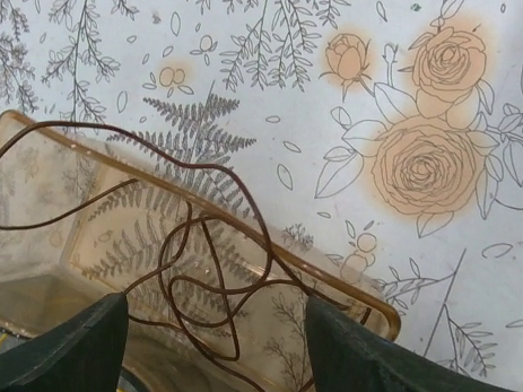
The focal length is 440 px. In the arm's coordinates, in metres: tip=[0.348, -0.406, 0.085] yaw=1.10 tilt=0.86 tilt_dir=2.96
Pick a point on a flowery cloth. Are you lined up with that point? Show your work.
Flowery cloth: pixel (401, 121)
Going straight down, the gripper lands at: (260, 283)
Offset right in the image: about 0.060 m
Offset up in the image: about 0.070 m
Image right, in the arm's axes = (cos(yaw), sin(yaw)) = (cos(1.10), sin(1.10)) = (0.454, 0.891)
Image up, in the arm's axes = (-sin(yaw), cos(yaw)) = (-0.891, 0.454)
Move = offset right * image right + offset up * image up = 0.060 * (0.454, 0.891) + 0.070 * (-0.891, 0.454) = (-0.035, 0.085) m
Target = tip + move = (0.348, -0.406) + (-0.035, 0.085) = (0.313, -0.321) m
Length of the move = sqrt((-0.035)^2 + 0.085^2) = 0.092 m
Lined up (within 0.02 m)? 0.092 >= 0.02, so no
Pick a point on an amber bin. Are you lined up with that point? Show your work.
Amber bin: pixel (27, 281)
Going straight down, the gripper lands at: (260, 283)
Offset right in the image: about -0.128 m
Offset up in the image: about -0.004 m
Image right, in the arm's axes = (cos(yaw), sin(yaw)) = (cos(1.10), sin(1.10)) = (0.454, 0.891)
Image up, in the arm's axes = (-sin(yaw), cos(yaw)) = (-0.891, 0.454)
Move = offset right * image right + offset up * image up = -0.128 * (0.454, 0.891) + (-0.004) * (-0.891, 0.454) = (-0.055, -0.116) m
Target = tip + move = (0.348, -0.406) + (-0.055, -0.116) = (0.293, -0.522) m
Length of the move = sqrt((-0.055)^2 + (-0.116)^2) = 0.128 m
Lined up (within 0.02 m)? 0.128 >= 0.02, so no
